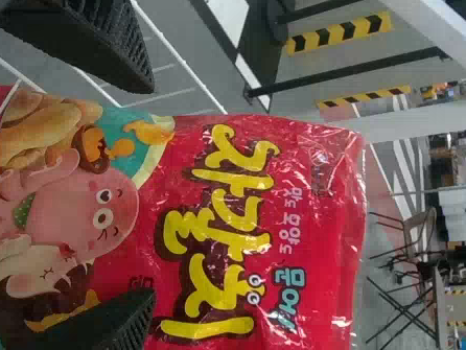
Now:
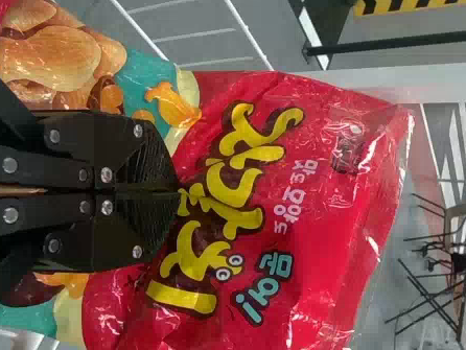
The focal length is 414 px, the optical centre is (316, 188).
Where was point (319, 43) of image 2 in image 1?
[258, 84]
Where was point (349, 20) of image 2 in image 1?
[283, 59]
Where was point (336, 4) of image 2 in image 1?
[269, 46]
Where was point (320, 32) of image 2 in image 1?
[257, 74]
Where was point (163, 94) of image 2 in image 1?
moved
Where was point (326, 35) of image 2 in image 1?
[263, 75]
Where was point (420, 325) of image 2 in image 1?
[399, 339]
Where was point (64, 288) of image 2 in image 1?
hidden
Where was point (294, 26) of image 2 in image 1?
[232, 72]
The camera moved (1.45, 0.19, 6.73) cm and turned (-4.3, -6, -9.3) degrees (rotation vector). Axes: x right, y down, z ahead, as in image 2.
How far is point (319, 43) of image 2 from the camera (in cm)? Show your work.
In image 1: (258, 84)
Lens distortion: small
Without the rotation = (258, 84) rotated by (4.3, 6, 9.3) degrees = (321, 47)
Parallax in y = 47 − 43 = 4 px, too small to triangulate
Estimated depth ≈ 243.0 cm
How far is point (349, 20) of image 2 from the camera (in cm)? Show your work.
In image 1: (283, 59)
Lens distortion: small
Without the rotation = (283, 59) rotated by (4.3, 6, 9.3) degrees = (350, 24)
Parallax in y = 24 − 20 = 4 px, too small to triangulate
Estimated depth ≈ 275.7 cm
